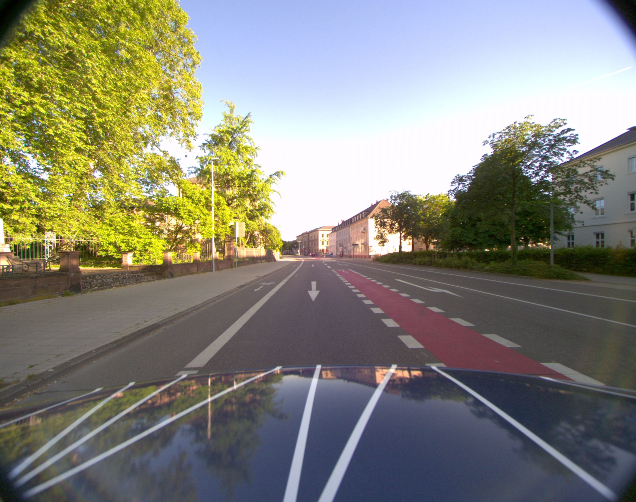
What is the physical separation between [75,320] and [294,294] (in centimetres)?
597

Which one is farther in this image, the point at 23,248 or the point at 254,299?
the point at 23,248

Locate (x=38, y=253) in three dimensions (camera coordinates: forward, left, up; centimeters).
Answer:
(2947, 3702, -3)

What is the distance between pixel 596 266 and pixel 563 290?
378 inches

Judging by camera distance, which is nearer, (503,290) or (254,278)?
(503,290)

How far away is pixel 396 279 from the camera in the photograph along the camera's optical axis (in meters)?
13.0

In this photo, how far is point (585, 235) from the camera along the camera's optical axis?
92.9ft

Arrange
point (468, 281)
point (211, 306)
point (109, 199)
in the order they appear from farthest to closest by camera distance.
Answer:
point (109, 199) → point (468, 281) → point (211, 306)

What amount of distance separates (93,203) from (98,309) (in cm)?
2964

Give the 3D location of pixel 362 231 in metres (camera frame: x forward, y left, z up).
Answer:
(63.94, -12.28, 6.19)

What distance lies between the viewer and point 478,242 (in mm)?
26638

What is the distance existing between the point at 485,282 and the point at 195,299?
13.5 m

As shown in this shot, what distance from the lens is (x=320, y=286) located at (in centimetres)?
1081

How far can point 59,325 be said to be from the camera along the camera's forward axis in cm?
496

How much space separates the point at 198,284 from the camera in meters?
11.1

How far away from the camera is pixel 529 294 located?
8197mm

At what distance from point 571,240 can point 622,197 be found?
36.2ft

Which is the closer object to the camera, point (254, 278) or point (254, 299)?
point (254, 299)

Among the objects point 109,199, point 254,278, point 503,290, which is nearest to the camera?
point 503,290

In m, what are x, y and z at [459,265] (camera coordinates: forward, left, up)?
(19.50, -12.24, -1.06)

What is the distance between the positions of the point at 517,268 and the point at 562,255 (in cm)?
556

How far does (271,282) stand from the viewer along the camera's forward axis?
1265 centimetres

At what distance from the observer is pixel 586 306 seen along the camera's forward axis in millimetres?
6479
